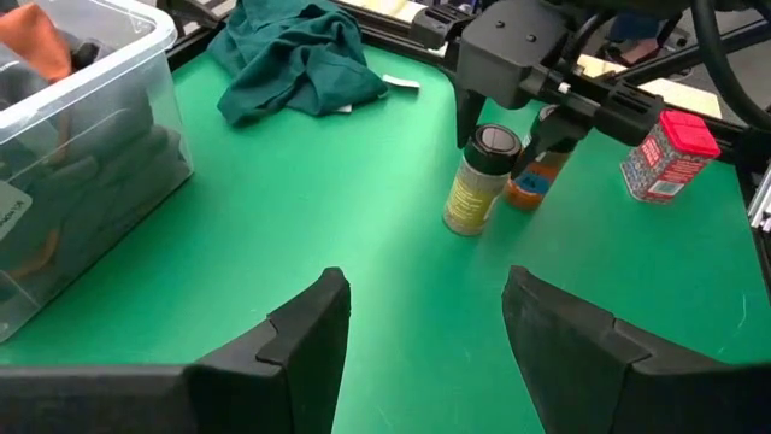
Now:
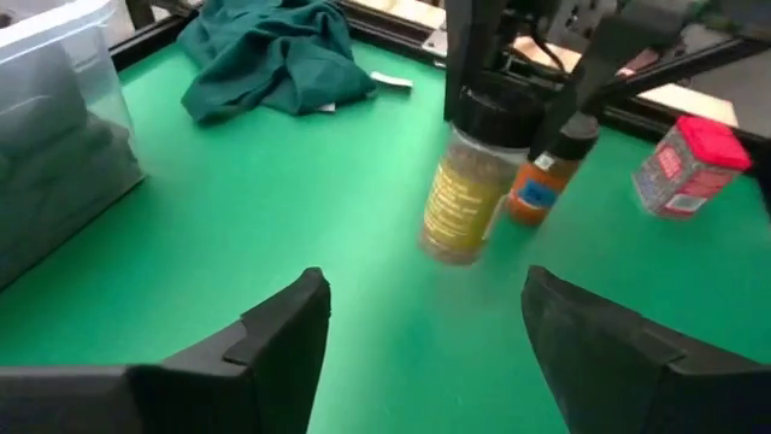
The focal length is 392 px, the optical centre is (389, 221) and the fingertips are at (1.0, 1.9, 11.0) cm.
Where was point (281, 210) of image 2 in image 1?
[309, 201]
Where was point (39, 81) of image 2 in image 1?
[122, 97]
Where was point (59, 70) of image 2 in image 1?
[136, 88]
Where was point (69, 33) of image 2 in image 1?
[145, 59]
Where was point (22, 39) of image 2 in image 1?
[115, 67]
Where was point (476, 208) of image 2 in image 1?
[479, 204]
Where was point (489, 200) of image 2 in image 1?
[488, 199]
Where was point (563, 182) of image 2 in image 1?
[555, 171]
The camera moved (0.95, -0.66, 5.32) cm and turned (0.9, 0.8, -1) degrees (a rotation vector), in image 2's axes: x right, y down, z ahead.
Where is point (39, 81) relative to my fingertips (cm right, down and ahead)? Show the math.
In image 1: (122, 97)
Lens distortion: small
Corrected for the turn = (122, 97) rotated by (-0.9, -0.8, 1) degrees = (117, 98)
Shift in x = 117 − 39 = 78 px
Pixels from centre = 117 − 389 = -272 px
Depth = (focal length × move right − pixels from centre × move ahead) ÷ shift = (392 × 0.95 − (-272) × 5.32) ÷ 78 = (372.4 − (-1447.04)) ÷ 78 = 1819.44 ÷ 78 = 23.3 cm
Right of the camera ≈ -21.1 cm
Down from the camera ≈ -8.4 cm
Offset = (right, down, depth) − fingertips = (-21.1, -8.4, 23.3) − (1.0, 1.9, 11.0) = (-22.1, -10.3, 12.3) cm
Between the fingers? no
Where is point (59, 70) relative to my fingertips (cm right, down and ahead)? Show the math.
In image 1: (136, 88)
Lens distortion: small
Corrected for the turn = (136, 88) rotated by (-0.9, -0.8, 1) degrees = (132, 89)
Shift in x = 132 − 59 = 73 px
Pixels from centre = 132 − 389 = -257 px
Depth = (focal length × move right − pixels from centre × move ahead) ÷ shift = (392 × 0.95 − (-257) × 5.32) ÷ 73 = (372.4 − (-1367.24)) ÷ 73 = 1739.64 ÷ 73 = 23.8 cm
Right of the camera ≈ -20.3 cm
Down from the camera ≈ -9.3 cm
Offset = (right, down, depth) − fingertips = (-20.3, -9.3, 23.8) − (1.0, 1.9, 11.0) = (-21.3, -11.2, 12.8) cm
Between the fingers? no
